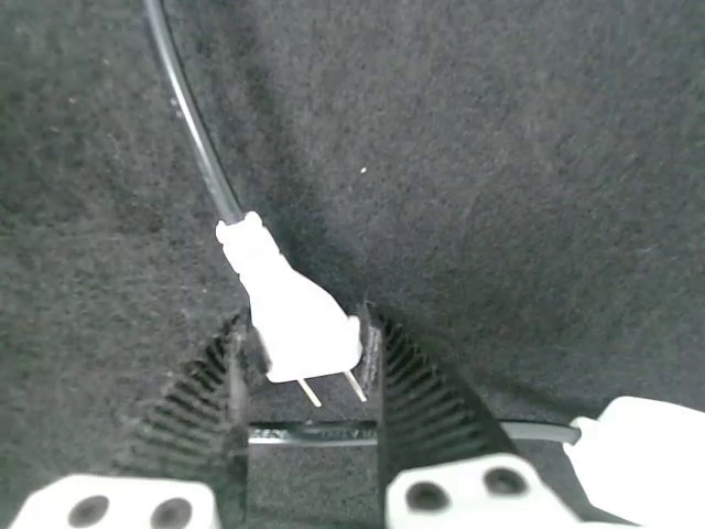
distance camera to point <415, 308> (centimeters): 12.7
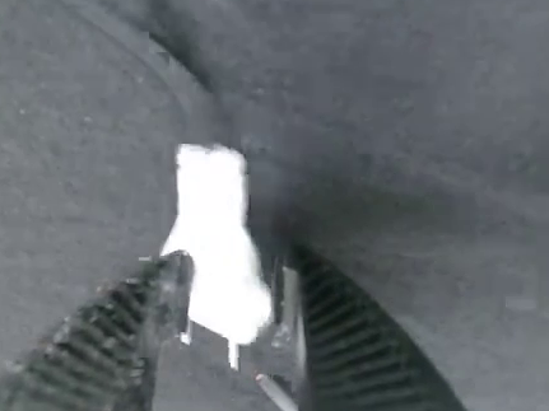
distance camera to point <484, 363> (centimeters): 14.2
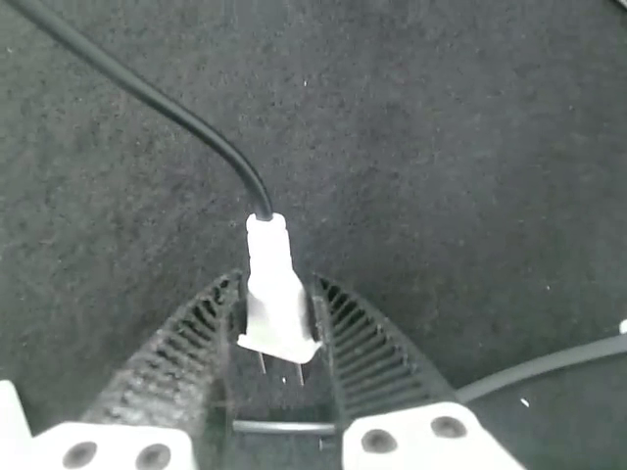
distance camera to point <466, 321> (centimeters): 14.7
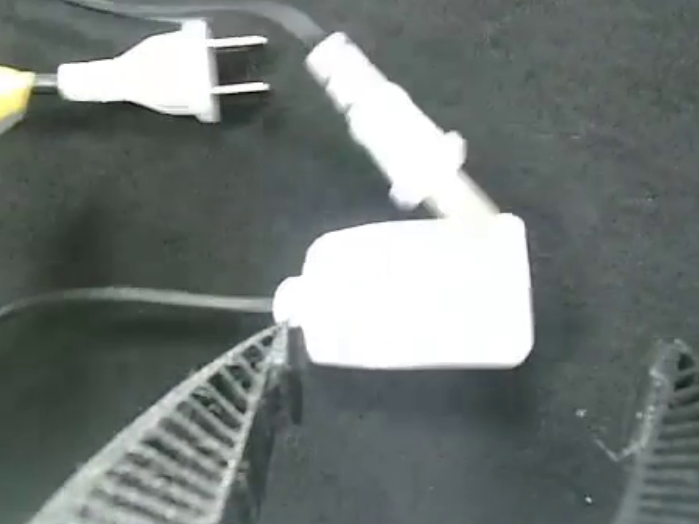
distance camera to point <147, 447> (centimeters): 9.5
